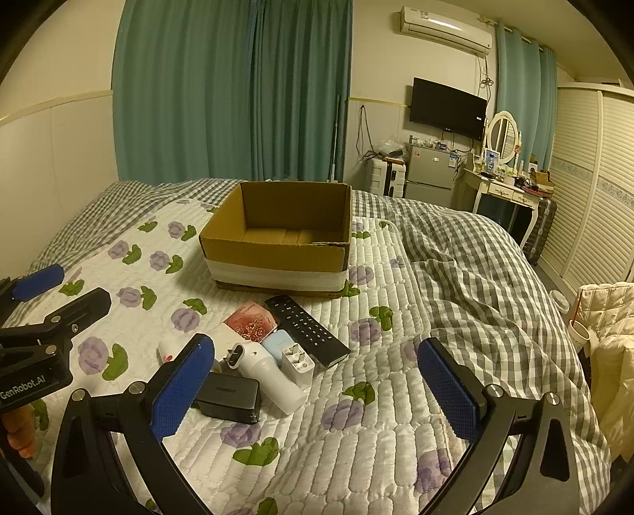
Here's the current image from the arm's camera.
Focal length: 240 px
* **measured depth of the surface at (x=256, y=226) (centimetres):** 52.3
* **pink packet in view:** 1
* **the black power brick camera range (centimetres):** 21.4
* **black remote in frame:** 1
